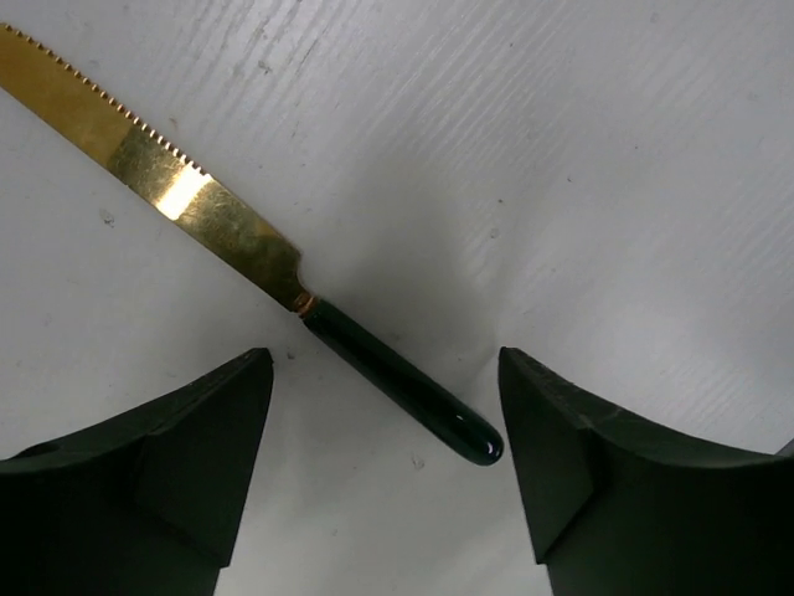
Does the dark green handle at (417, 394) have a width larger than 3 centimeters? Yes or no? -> No.
